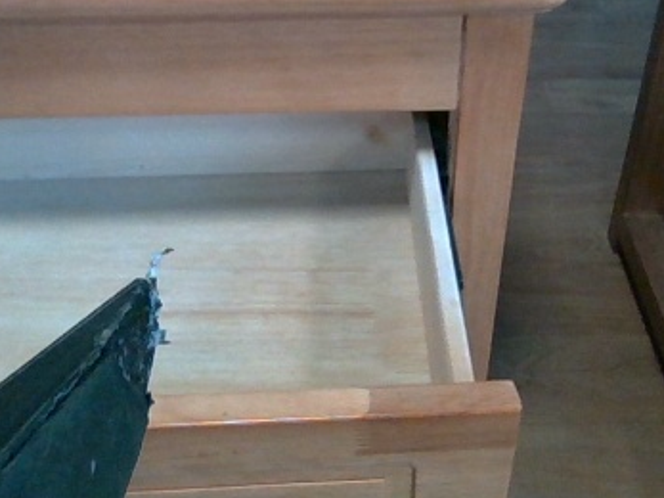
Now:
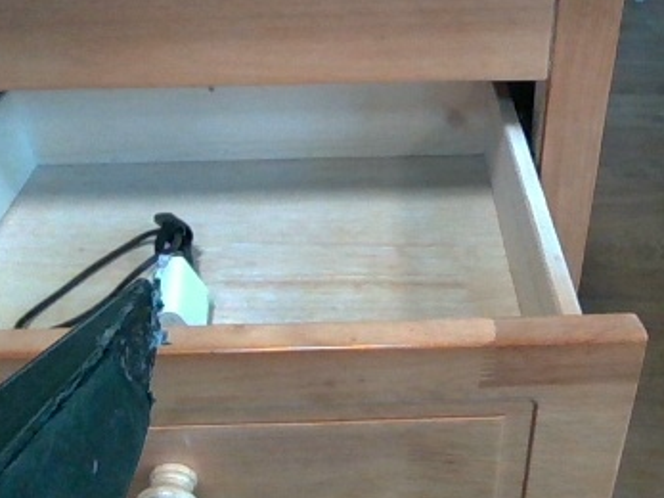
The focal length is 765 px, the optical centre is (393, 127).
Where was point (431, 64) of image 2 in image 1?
[337, 95]
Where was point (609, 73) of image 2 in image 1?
[518, 104]
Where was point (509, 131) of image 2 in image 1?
[422, 157]
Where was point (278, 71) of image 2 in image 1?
[180, 102]
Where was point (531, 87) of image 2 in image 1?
[442, 113]
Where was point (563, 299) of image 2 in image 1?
[454, 351]
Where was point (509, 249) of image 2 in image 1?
[420, 277]
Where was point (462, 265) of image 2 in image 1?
[372, 292]
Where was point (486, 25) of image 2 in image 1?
[392, 58]
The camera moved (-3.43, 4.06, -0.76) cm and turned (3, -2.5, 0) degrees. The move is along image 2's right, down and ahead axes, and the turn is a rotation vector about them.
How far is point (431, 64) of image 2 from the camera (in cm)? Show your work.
In image 1: (337, 95)
Lens distortion: small
With the camera's turn undone = (337, 95) rotated by (-3, 2.5, 0) degrees = (371, 135)
Disparity in y = 135 - 64 = 71 px
Pixels from centre = 135 - 127 = 8 px
Depth = (focal length * move down - pixels from centre * move ahead) / disparity = (765 * 4.06 - 8 * (-0.76)) / 71 = (3105.9 - (-6.08)) / 71 = 3111.98 / 71 = 43.8 cm
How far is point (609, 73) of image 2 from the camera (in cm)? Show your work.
In image 1: (518, 104)
Lens distortion: small
With the camera's turn undone = (518, 104) rotated by (-3, 2.5, 0) degrees = (553, 144)
Disparity in y = 144 - 73 = 71 px
Pixels from centre = 144 - 127 = 17 px
Depth = (focal length * move down - pixels from centre * move ahead) / disparity = (765 * 4.06 - 17 * (-0.76)) / 71 = (3105.9 - (-12.92)) / 71 = 3118.82 / 71 = 43.9 cm
